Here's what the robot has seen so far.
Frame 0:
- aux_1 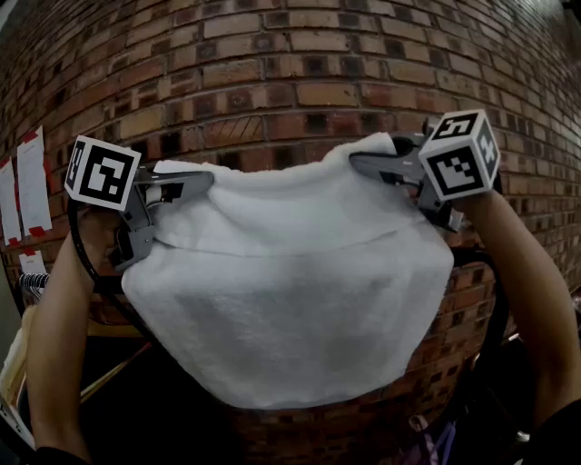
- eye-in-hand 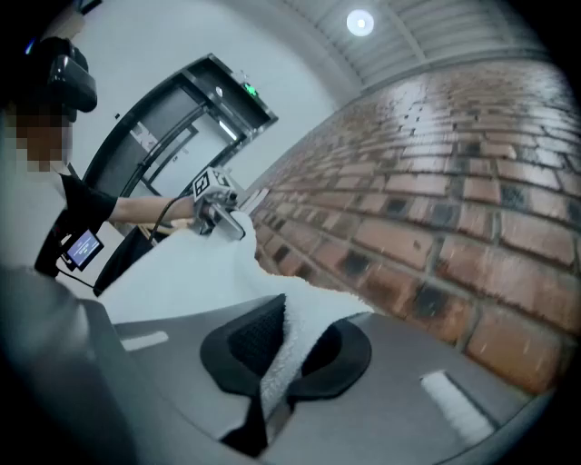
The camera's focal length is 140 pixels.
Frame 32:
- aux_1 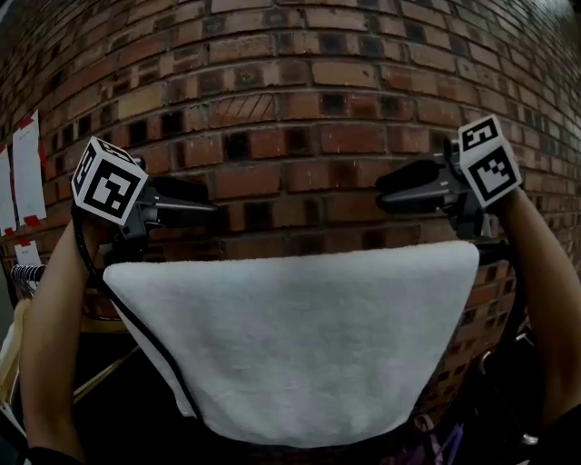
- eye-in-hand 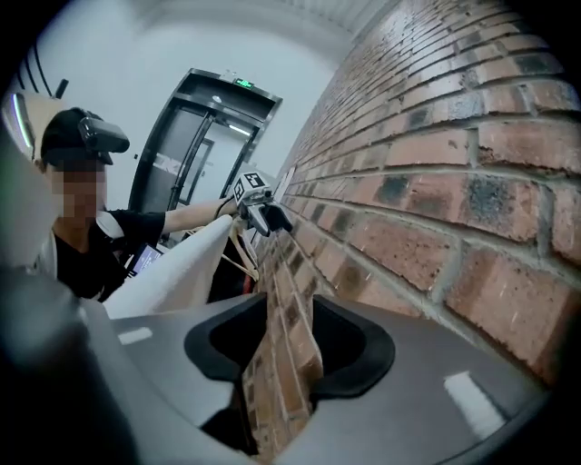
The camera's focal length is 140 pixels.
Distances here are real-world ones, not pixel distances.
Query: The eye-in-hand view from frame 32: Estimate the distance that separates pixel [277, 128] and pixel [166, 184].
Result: About 2.193m.
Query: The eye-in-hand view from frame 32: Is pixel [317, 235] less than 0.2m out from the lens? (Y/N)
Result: N.
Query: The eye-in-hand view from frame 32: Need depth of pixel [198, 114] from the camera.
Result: About 1.710m.
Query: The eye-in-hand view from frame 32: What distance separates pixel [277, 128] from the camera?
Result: About 1.902m.
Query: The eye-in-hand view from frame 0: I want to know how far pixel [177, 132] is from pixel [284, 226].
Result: About 2.615m.
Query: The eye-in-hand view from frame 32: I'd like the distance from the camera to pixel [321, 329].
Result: About 0.085m.
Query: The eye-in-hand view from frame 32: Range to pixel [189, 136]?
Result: About 1.790m.
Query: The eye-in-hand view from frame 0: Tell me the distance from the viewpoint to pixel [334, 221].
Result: About 0.260m.
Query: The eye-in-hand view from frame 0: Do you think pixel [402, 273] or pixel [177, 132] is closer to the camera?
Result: Pixel [402, 273].
